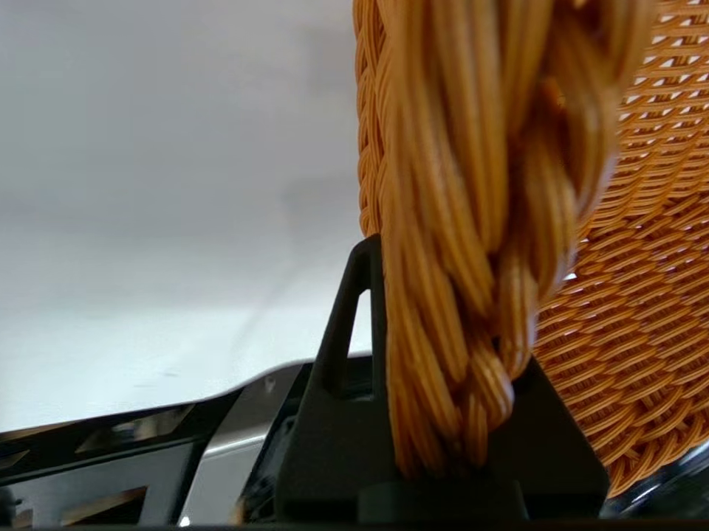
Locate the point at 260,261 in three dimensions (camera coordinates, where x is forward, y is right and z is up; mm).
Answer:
(250, -49, 2)

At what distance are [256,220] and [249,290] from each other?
4.5 cm

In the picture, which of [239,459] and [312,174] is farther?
[239,459]

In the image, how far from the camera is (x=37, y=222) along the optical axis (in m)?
0.19

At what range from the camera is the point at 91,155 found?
180 millimetres

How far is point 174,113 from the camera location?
18.5 cm

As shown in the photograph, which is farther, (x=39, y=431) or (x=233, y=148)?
(x=39, y=431)

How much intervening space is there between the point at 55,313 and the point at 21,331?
15mm

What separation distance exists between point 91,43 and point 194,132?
0.147ft

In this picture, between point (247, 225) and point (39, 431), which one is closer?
point (247, 225)

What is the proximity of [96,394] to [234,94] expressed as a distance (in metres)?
0.17

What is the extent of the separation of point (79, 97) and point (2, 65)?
0.02 meters

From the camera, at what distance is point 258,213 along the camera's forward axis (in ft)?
0.76

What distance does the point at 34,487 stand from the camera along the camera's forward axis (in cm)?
29.1

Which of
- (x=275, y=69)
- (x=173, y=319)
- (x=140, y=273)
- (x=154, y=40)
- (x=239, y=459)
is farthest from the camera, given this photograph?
(x=239, y=459)

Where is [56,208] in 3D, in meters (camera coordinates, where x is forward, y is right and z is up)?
(0.186, -0.114, 0.022)

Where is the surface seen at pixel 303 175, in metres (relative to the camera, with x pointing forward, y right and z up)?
(0.230, -0.024, 0.043)

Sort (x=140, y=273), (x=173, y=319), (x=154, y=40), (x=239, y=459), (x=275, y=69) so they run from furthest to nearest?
(x=239, y=459) → (x=173, y=319) → (x=140, y=273) → (x=275, y=69) → (x=154, y=40)

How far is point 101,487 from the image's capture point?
1.049ft

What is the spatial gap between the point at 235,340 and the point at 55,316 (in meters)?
0.09

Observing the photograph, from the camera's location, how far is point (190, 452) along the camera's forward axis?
345mm

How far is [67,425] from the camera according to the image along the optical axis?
27.5 cm

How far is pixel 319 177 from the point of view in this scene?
0.772 feet
